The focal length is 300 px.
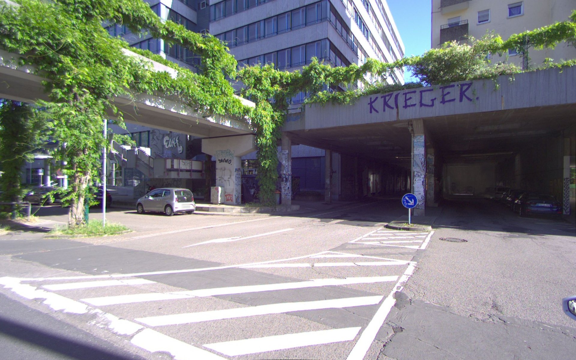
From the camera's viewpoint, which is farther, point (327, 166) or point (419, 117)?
point (327, 166)

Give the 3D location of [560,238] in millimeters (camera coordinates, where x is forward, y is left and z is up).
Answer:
(9516, -8722, -1759)

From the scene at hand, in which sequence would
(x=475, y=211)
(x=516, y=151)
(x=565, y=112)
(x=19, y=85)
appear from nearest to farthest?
(x=19, y=85)
(x=565, y=112)
(x=475, y=211)
(x=516, y=151)

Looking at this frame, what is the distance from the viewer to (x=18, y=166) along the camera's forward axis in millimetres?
12151

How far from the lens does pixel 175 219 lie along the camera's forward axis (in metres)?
14.1

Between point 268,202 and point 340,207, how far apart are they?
22.2 feet

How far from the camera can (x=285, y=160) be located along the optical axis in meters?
19.8

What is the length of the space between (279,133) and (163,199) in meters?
7.88

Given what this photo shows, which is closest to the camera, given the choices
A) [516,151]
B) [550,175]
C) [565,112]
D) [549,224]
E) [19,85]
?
[19,85]

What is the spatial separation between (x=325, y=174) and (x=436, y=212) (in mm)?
10663

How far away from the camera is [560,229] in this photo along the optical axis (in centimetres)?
1199

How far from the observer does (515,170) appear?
3123 centimetres

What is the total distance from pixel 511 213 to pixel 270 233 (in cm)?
1668

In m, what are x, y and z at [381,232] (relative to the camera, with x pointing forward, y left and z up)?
(10.72, -3.30, -1.75)

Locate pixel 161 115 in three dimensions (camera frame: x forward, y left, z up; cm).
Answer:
(1629, 711, 354)

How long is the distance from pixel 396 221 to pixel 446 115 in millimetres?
5966

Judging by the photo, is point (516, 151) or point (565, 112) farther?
point (516, 151)

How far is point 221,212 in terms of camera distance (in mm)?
17054

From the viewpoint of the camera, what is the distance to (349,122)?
16.4 m

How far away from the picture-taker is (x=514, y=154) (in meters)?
32.3

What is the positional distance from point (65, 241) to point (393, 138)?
20.1 m

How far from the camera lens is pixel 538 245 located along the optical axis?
8.47 meters
